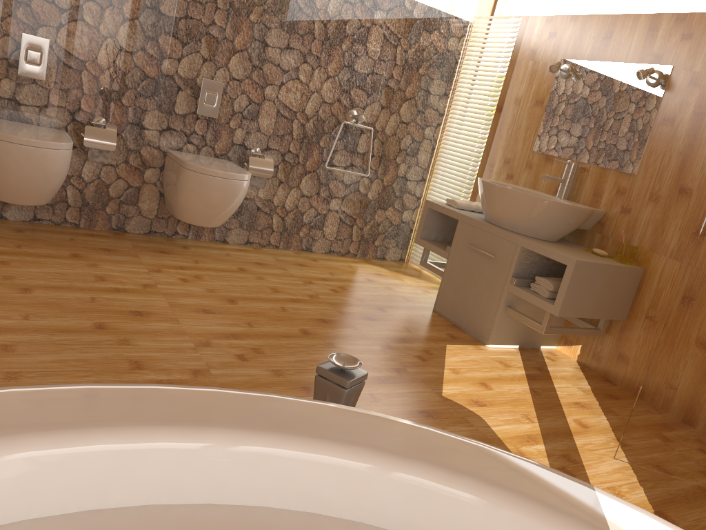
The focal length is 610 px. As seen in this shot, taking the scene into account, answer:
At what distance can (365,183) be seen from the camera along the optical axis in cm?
410

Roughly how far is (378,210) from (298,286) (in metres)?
1.16

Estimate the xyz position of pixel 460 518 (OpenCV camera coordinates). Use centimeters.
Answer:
(8, 19, 46)

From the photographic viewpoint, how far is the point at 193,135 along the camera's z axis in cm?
345

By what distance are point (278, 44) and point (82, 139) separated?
3.95 ft

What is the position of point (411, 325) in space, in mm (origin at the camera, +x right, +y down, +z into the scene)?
(295, 305, 3094)

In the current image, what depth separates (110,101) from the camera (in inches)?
126

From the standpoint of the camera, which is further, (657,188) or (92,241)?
(92,241)

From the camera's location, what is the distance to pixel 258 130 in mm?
3627

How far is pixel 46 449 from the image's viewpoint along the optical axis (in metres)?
0.39

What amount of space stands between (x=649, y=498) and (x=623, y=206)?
1.55 m

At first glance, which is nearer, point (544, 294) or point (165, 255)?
point (544, 294)

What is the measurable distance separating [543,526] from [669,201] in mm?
2781

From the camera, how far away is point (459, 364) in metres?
2.71

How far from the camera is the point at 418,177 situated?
429cm

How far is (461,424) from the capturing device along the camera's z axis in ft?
7.02

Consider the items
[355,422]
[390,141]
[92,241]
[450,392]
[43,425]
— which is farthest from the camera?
[390,141]

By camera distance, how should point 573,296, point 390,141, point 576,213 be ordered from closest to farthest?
point 573,296, point 576,213, point 390,141

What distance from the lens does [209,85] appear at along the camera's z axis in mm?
3395

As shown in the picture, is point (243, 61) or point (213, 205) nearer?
point (213, 205)

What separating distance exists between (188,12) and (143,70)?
388 mm

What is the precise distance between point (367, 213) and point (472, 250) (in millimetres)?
1144

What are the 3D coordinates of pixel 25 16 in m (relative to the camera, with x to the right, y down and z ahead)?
(-1.55, -1.18, 2.90)
